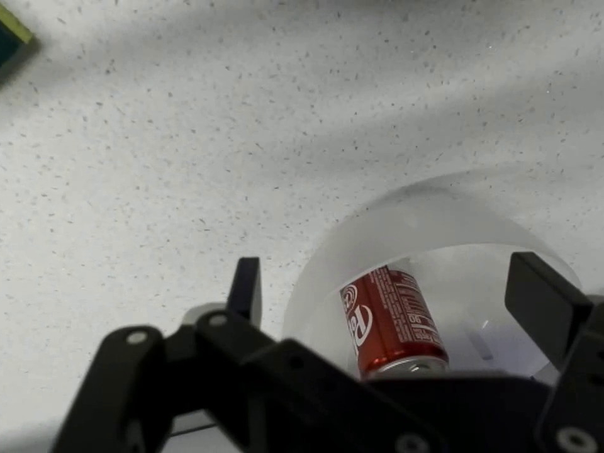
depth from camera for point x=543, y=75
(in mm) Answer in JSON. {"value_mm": 283}
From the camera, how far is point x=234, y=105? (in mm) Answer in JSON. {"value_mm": 266}
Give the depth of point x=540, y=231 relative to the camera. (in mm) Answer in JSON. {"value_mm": 375}
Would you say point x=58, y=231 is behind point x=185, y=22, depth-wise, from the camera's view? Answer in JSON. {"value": true}
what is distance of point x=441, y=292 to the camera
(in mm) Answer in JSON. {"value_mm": 401}
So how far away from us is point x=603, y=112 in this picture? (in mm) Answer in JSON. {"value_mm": 308}
